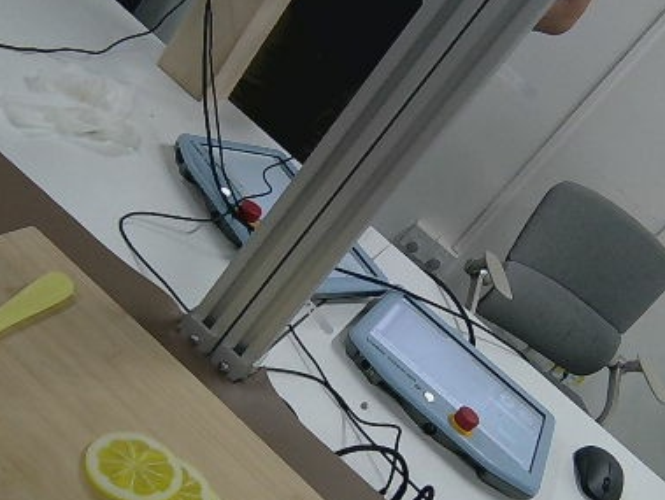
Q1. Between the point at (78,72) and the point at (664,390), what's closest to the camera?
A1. That would be the point at (78,72).

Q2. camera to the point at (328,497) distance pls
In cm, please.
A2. Close to 60.1 centimetres.

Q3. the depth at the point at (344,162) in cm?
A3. The camera is 55.6 centimetres from the point at (344,162).

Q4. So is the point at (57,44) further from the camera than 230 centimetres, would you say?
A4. no

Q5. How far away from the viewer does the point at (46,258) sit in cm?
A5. About 59.6 centimetres from the camera.

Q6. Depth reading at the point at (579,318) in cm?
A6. About 207.0 centimetres.

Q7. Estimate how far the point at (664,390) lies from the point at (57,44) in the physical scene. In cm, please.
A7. Looks like 162.4 centimetres.

